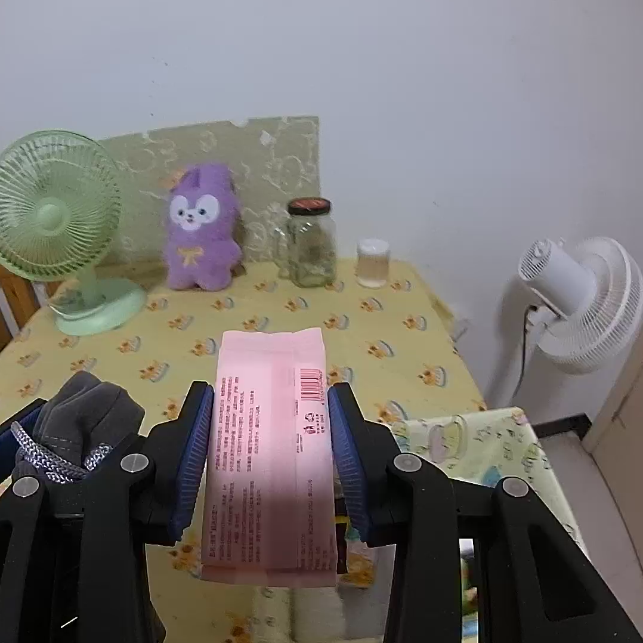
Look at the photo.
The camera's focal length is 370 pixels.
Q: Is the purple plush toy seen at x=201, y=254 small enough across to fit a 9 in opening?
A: Yes
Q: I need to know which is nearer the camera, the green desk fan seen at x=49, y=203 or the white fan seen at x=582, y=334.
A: green desk fan
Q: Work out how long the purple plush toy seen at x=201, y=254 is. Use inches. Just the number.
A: 8.7
